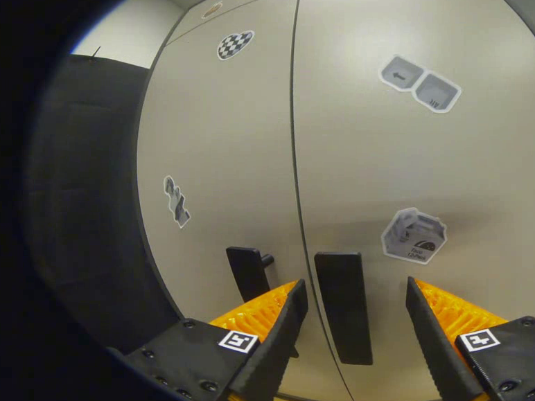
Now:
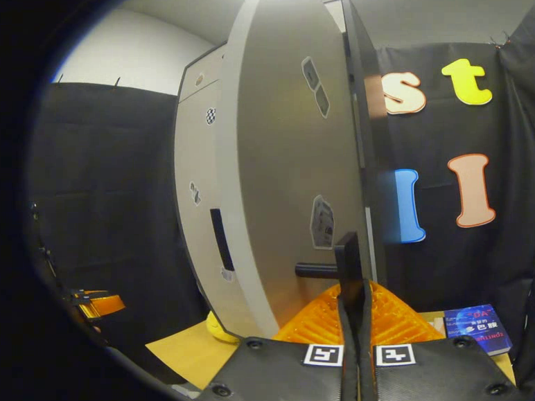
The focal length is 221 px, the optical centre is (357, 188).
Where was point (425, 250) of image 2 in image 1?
hidden
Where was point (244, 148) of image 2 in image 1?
moved
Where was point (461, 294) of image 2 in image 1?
hidden
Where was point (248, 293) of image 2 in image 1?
moved
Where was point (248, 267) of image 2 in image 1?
moved
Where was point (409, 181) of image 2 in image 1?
hidden
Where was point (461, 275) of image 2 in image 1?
hidden
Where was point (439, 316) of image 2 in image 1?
hidden
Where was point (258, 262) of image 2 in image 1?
moved
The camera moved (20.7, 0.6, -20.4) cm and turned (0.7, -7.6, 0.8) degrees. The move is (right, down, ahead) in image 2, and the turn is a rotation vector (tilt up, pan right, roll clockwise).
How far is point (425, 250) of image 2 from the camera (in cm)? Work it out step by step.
Same point in image 1: hidden, so can't triangulate
Depth by eye ≈ 80.2 cm
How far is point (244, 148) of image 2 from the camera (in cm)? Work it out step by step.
Same point in image 1: it moved, so can't triangulate
Depth by eye ≈ 8.3 cm
